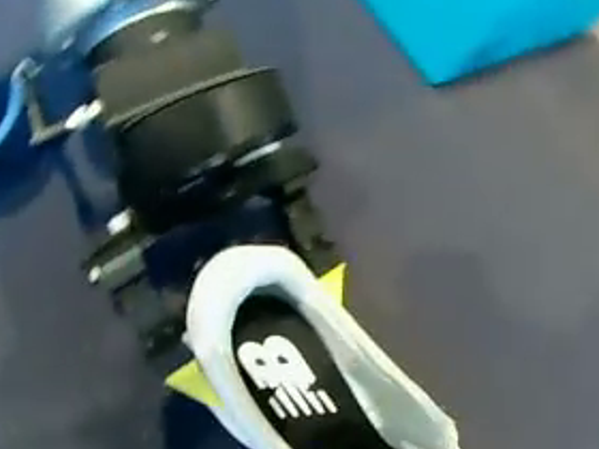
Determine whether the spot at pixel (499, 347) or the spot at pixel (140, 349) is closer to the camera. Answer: the spot at pixel (140, 349)
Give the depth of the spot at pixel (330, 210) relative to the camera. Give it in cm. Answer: About 31.9 centimeters.
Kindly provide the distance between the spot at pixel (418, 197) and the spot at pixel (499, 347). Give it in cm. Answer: Somewhere around 13.3 centimeters.
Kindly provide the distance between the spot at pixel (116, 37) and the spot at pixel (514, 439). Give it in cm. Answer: The distance is about 36.5 centimeters.
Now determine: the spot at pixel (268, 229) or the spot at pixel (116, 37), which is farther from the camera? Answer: The spot at pixel (268, 229) sits farther back.
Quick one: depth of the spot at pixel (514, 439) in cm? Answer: The camera is 28.7 centimeters from the spot at pixel (514, 439).
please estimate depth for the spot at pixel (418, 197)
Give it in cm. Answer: Its depth is about 33.7 centimeters.
